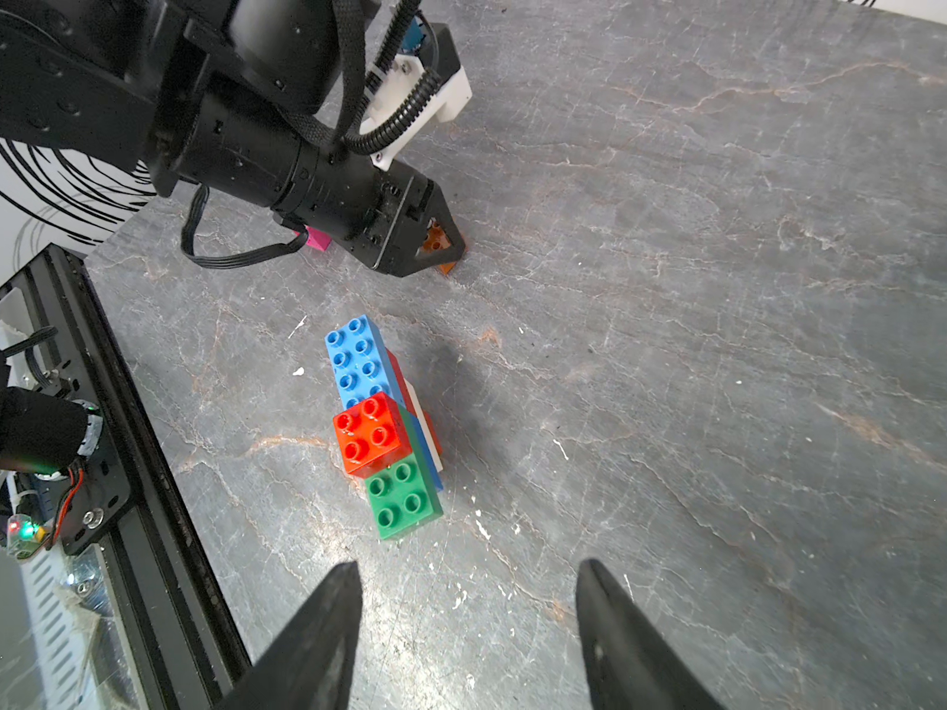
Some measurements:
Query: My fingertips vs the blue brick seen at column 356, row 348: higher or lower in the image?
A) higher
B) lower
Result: B
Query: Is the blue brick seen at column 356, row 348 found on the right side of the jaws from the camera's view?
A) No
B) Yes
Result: A
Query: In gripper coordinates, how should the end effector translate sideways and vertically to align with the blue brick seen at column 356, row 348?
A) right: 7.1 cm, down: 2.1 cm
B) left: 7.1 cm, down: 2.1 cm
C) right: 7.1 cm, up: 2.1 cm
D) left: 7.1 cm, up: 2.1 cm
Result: B
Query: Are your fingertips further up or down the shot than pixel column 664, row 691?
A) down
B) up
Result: B
